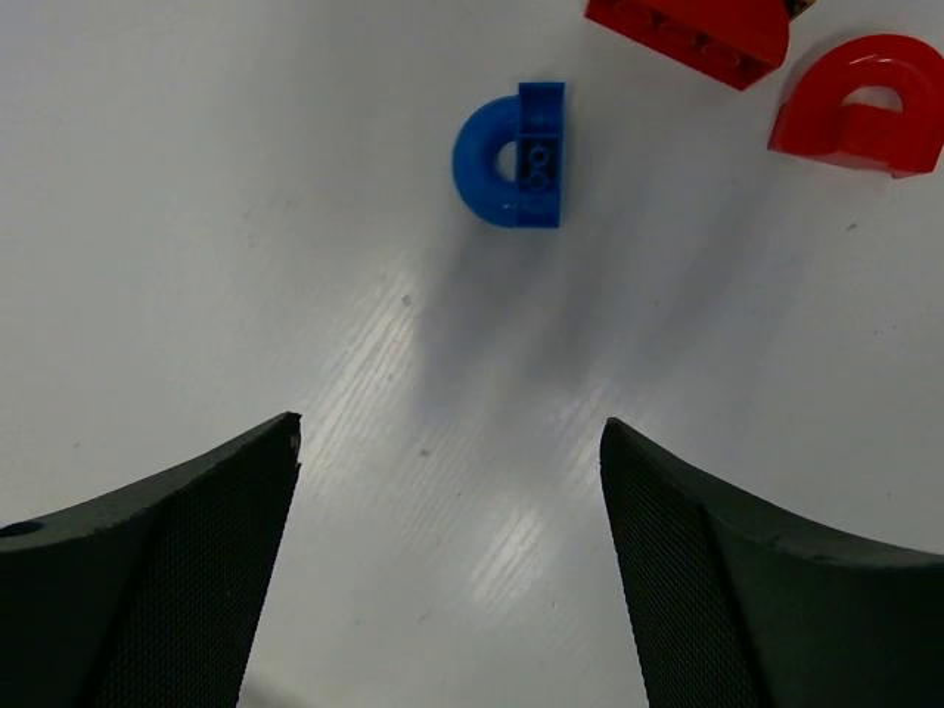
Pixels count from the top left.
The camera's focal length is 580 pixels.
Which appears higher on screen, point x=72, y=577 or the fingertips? the fingertips
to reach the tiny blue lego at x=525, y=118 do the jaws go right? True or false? true
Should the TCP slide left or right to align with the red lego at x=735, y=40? right
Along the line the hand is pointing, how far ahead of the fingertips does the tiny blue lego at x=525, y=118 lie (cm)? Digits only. 10.2
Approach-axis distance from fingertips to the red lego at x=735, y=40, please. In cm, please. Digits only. 10.1
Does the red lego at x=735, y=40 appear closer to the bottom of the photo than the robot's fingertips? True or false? false
